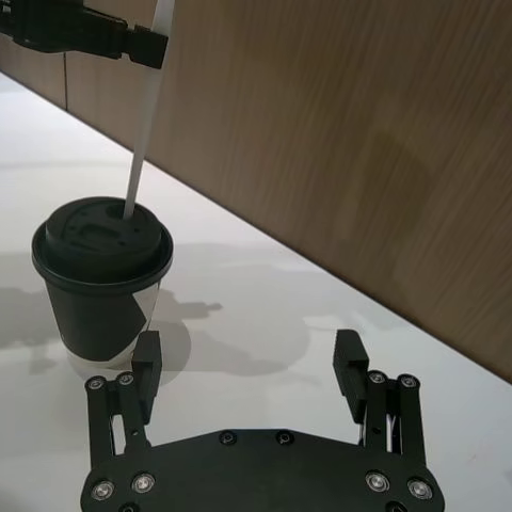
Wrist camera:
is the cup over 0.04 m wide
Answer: Yep
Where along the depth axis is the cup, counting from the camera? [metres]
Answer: 0.245
